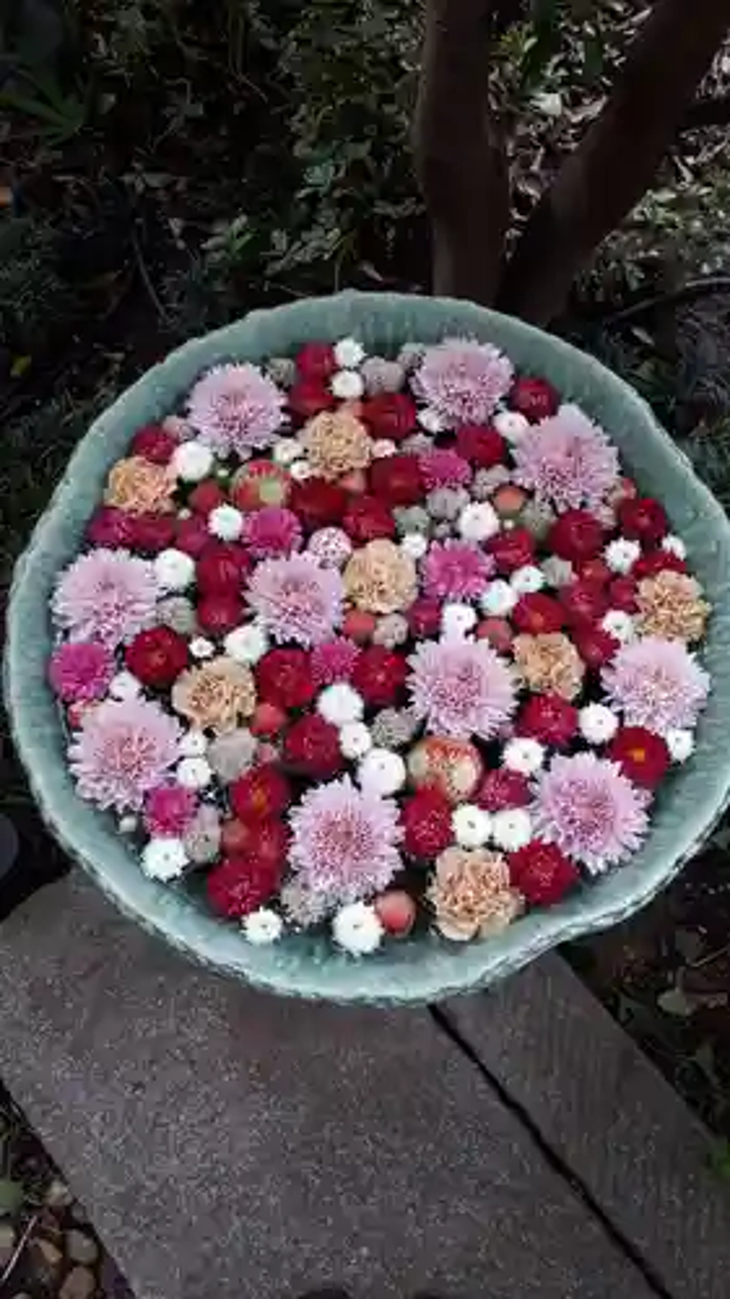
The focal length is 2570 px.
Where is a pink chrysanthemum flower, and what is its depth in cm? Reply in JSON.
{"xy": [344, 843], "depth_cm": 154.5}
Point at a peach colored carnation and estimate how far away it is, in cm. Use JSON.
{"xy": [471, 895], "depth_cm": 153.7}
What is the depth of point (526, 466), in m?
1.67
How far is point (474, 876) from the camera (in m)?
1.54
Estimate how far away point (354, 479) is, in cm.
167.6
